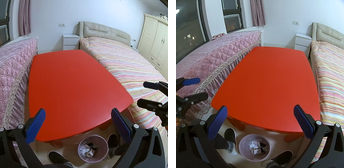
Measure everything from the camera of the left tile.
**How far back from the lens is the bin at column 92, row 148? Round it.**
Close to 50cm.

**Say which is nearer to the lens: the surface at column 85, row 33 or the surface at column 17, row 52.**
I'd say the surface at column 17, row 52.

**whats closer to the camera the surface at column 58, row 38 or the surface at column 93, row 88**
The surface at column 93, row 88 is nearer the lens.

